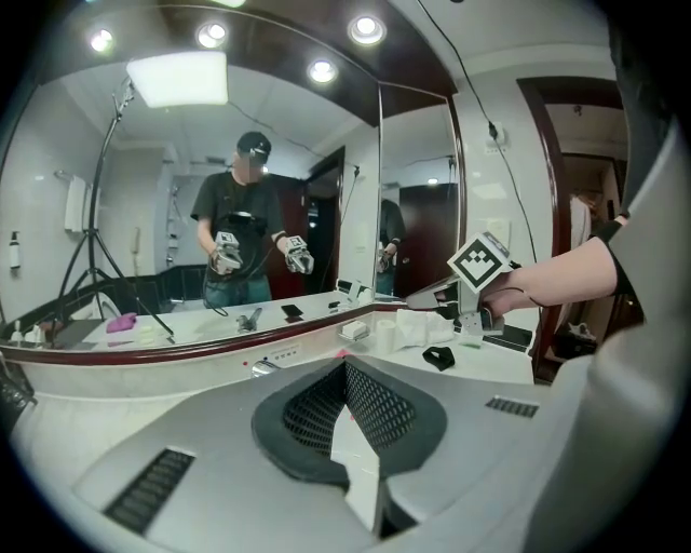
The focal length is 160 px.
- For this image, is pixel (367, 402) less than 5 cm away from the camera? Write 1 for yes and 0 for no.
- 0
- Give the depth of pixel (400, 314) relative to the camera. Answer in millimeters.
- 583 mm
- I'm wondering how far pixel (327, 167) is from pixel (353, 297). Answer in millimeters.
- 1166 mm
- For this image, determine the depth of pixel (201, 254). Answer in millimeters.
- 1681 mm
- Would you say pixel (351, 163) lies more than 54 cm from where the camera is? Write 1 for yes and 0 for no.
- 1
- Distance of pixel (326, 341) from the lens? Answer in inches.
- 19.4 in
